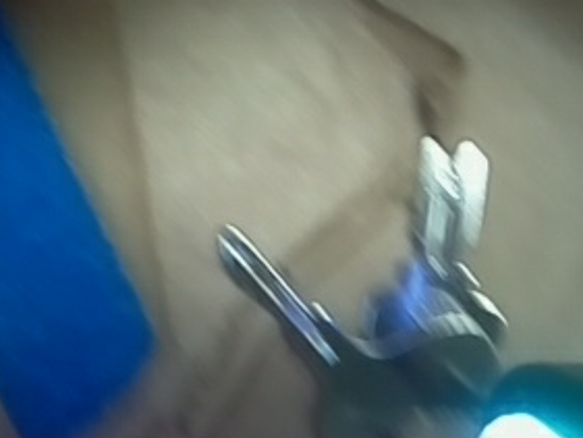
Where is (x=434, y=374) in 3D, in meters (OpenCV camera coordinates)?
(0.025, 0.027, 0.125)

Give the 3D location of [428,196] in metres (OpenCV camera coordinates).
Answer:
(0.024, -0.004, 0.126)

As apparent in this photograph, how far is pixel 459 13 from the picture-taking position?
0.126m

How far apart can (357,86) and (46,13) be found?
2.28 inches

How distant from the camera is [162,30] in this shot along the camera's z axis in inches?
4.78

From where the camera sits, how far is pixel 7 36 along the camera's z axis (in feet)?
0.378

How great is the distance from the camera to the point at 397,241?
12.6 cm

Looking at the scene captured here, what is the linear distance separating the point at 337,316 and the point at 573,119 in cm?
5.5

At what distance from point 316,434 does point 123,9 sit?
8.4cm

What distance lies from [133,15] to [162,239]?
41 mm

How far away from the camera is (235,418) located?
0.398 feet

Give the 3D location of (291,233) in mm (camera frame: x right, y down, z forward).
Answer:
(0, 3, 123)

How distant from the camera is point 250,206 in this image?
0.402 feet

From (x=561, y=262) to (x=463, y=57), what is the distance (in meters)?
0.040

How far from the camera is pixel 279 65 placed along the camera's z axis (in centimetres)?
12.4

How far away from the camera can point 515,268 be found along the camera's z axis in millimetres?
128

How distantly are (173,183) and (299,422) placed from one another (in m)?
0.048

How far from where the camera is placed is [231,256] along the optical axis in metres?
0.122
